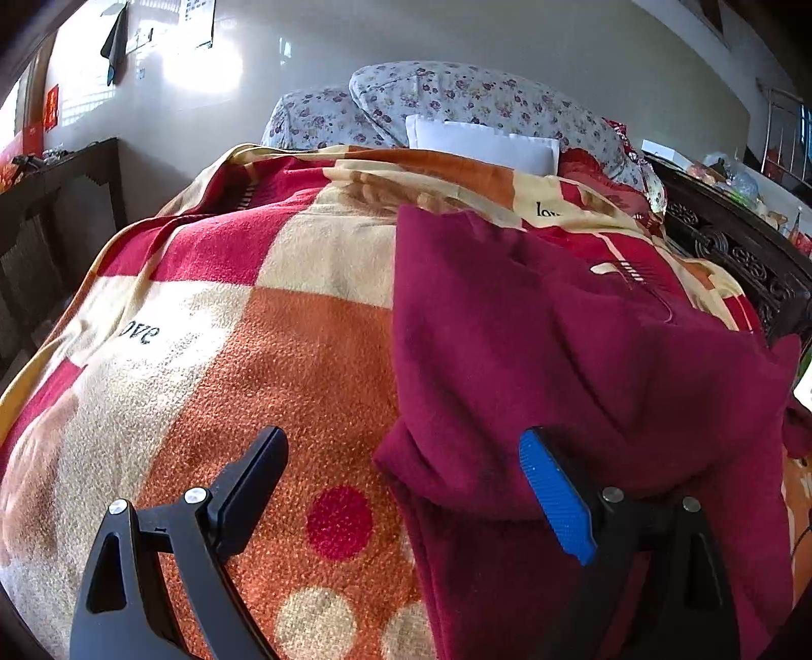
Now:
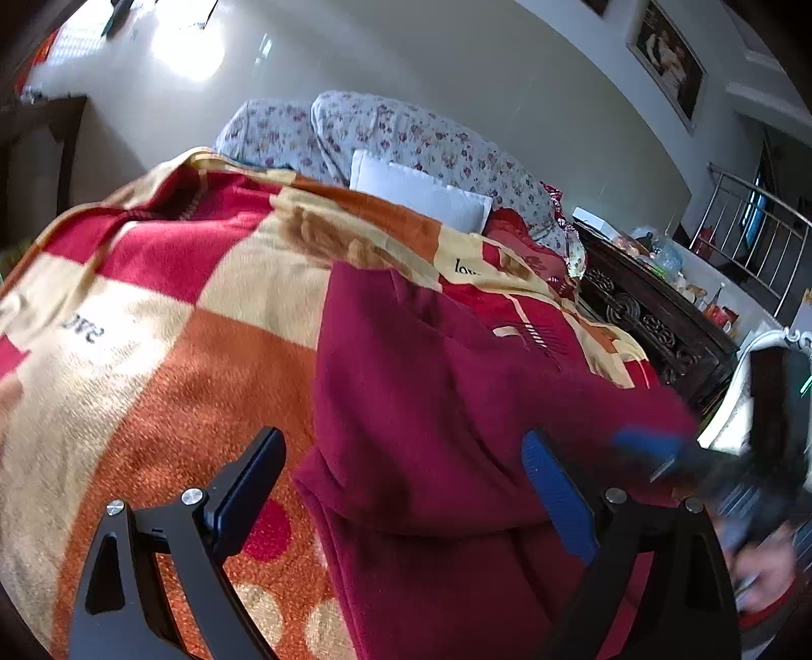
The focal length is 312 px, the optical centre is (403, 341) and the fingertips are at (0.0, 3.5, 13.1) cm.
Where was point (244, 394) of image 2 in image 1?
[314, 369]
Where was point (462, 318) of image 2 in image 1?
[557, 255]
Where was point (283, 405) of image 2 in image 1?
[362, 376]
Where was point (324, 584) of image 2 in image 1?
[410, 585]
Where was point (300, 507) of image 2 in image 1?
[384, 494]
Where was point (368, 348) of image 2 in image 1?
[453, 297]
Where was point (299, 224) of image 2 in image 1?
[360, 188]
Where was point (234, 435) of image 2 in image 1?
[305, 416]
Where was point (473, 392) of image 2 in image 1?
[581, 337]
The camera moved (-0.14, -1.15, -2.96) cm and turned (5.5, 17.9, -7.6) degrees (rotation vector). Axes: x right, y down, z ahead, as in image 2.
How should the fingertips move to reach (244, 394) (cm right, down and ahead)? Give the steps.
In image 1: (314, 369)
Lens distortion: too large to triangulate
Depth ~ 16.2 cm
Right of the camera ~ -9.2 cm
Down from the camera ~ 3.0 cm
From the fingertips = (right, down, depth) - fingertips = (-9.2, 3.0, 16.2) - (0.0, 3.5, 13.1) = (-9.2, -0.5, 3.1) cm
Between the fingers? no
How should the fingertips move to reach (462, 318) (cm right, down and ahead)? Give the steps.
In image 1: (557, 255)
Lens distortion: too large to triangulate
Depth ~ 27.2 cm
Right of the camera = (x - centre x) * depth / focal length = (462 - 403) * 27.2 / 312 = 5.1 cm
Down from the camera = (y - centre y) * depth / focal length = (318 - 341) * 27.2 / 312 = -2.0 cm
From the fingertips = (right, down, depth) - fingertips = (5.1, -2.0, 27.2) - (0.0, 3.5, 13.1) = (5.1, -5.5, 14.1) cm
Between the fingers? no
